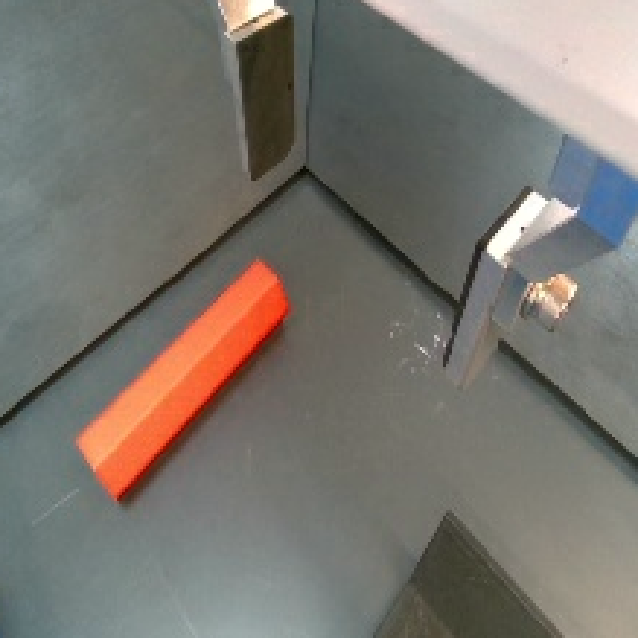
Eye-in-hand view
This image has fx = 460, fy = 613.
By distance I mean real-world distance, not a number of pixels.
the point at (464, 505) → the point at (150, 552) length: 197 millimeters
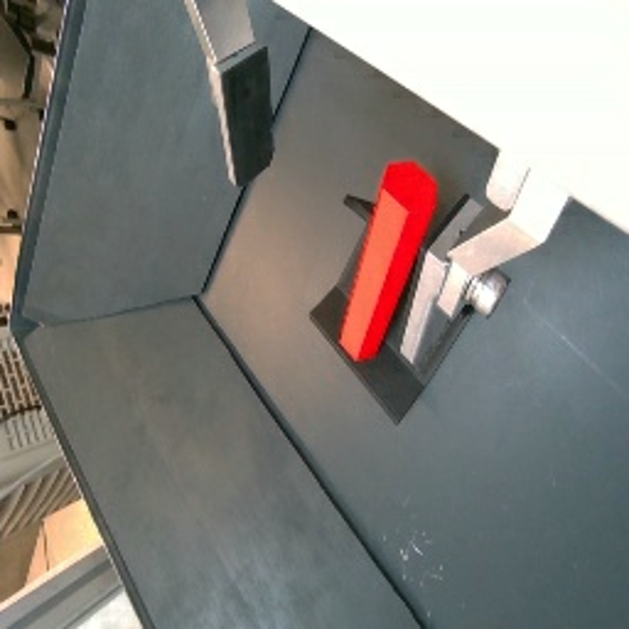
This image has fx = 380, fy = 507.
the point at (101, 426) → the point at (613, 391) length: 520 millimeters
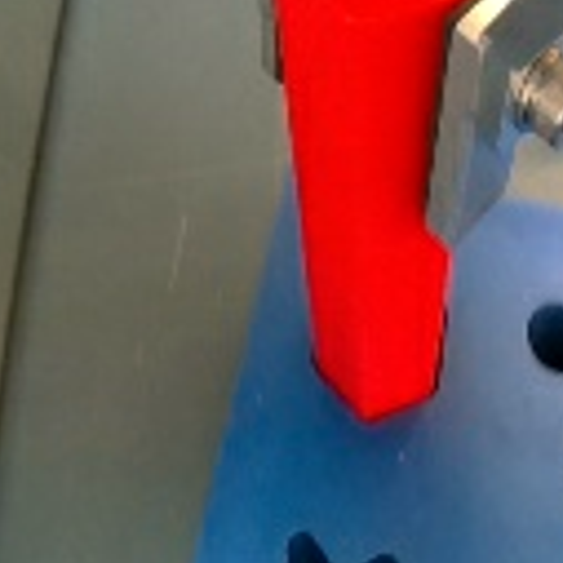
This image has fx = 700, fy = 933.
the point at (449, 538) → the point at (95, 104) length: 235 millimeters
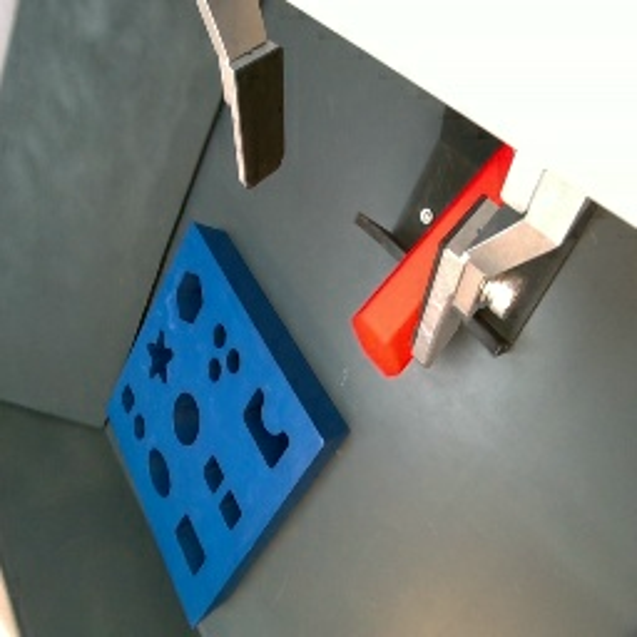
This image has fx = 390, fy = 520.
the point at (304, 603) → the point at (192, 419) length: 191 millimeters
